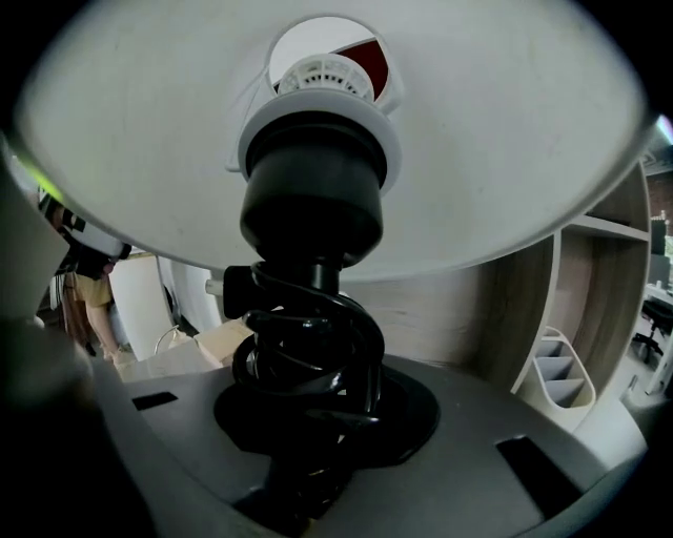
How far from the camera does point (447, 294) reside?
0.250 metres

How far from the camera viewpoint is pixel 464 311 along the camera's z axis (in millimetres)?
240

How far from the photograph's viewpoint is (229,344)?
29.2cm

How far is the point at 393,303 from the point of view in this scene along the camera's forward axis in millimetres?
299

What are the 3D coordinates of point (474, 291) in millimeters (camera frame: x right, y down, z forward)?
(243, 39, 226)

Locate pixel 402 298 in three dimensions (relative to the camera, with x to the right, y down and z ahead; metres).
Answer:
(0.127, 0.057, 0.290)

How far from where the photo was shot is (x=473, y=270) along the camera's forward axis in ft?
0.729

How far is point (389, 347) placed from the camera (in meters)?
0.318

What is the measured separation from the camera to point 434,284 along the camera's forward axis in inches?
10.16

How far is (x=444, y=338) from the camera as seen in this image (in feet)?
0.864

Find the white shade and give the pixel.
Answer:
(472, 137)
